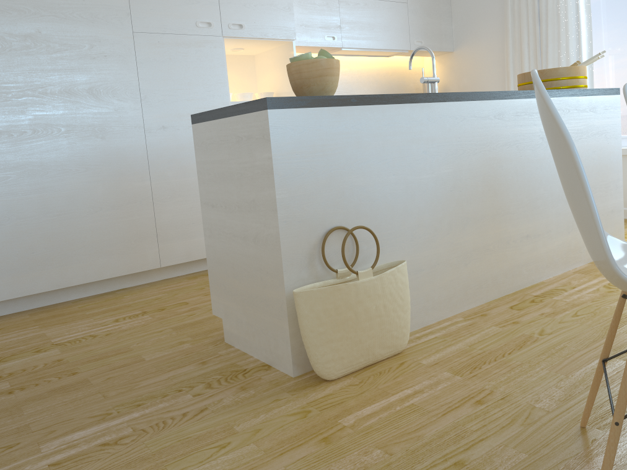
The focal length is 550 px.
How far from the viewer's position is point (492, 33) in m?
4.85

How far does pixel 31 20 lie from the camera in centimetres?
291

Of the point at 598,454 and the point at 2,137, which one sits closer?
the point at 598,454

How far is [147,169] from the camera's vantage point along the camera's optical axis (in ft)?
11.0

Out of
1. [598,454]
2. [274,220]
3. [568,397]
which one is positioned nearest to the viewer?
[598,454]

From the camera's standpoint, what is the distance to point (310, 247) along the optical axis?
1905 mm

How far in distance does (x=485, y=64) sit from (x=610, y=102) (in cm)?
207

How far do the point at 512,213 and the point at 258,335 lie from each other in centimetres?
135

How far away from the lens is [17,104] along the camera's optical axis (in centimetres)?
291

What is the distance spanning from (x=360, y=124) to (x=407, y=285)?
24.4 inches

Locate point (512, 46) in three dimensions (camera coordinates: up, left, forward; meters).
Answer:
(1.64, -1.73, 4.66)

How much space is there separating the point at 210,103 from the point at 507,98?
1.91 meters

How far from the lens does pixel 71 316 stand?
290 cm

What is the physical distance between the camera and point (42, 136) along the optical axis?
9.83 ft

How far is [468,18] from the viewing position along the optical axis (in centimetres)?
502

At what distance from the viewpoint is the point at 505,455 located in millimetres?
1361

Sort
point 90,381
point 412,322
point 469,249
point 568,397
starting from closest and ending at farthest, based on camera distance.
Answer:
point 568,397 < point 90,381 < point 412,322 < point 469,249

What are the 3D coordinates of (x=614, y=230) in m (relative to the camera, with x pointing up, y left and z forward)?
(0.03, -1.75, 3.20)

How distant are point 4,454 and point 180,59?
252 centimetres

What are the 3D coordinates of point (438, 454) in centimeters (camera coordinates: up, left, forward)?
(-54, -31, 139)

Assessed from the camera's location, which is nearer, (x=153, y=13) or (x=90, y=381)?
(x=90, y=381)

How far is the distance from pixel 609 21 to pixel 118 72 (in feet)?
11.9

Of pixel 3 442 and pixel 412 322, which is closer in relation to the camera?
pixel 3 442
